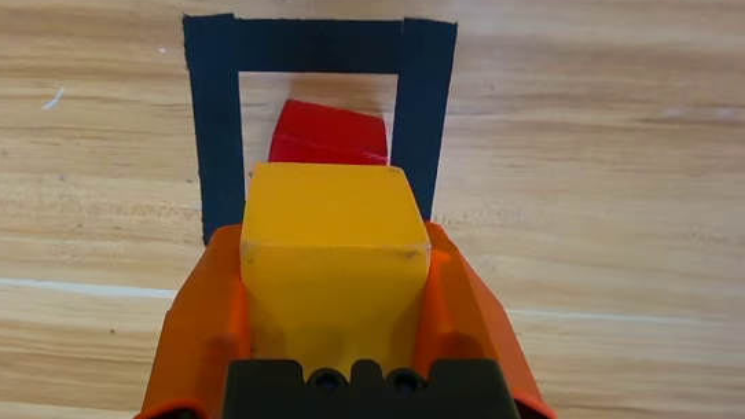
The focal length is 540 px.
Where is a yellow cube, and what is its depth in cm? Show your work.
Position in the image: (334, 235)
Edge pixels: (242, 269), (426, 269)
Size in the image = 426 - 242 = 184 px
Actual size ~ 4.0 cm
Distance = focal length * actual size / size in the image = 540 * 4.0 / 184 = 11.7 cm
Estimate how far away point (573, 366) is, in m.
0.27
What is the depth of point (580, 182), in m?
0.22
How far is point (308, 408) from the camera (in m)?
0.07
